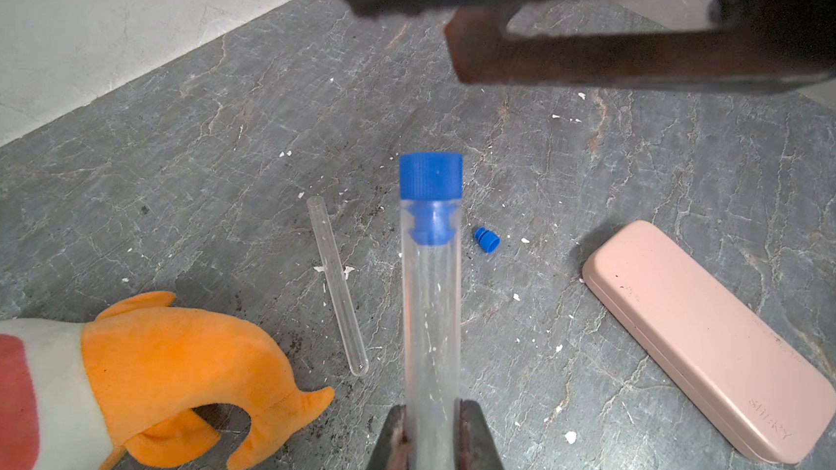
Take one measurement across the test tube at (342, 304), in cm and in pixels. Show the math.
Real size ≈ 15.3 cm
Opposite edges: (314, 196), (361, 375)
Size in pixels = √((361 - 314)² + (375 - 196)²) = 185 px
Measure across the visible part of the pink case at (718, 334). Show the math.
Real size ≈ 7.2 cm
Opposite edges: (673, 380), (746, 307)
Size in pixels = √((746 - 673)² + (380 - 307)²) = 103 px
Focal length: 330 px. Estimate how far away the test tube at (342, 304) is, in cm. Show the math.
Distance from the camera = focal length · real size / size in pixels = 330 · 15.3 / 185 = 27.3 cm
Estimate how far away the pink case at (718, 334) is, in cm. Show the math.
Distance from the camera = focal length · real size / size in pixels = 330 · 7.2 / 103 = 23.1 cm
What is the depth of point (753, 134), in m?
0.35
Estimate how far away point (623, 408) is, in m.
0.24
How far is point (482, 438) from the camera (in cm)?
7.7
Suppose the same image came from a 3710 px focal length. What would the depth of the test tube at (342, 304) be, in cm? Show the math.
Distance from the camera = focal length · real size / size in pixels = 3710 · 15.3 / 185 = 306.8 cm
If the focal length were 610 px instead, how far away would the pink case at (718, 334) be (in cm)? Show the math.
Distance from the camera = focal length · real size / size in pixels = 610 · 7.2 / 103 = 42.6 cm
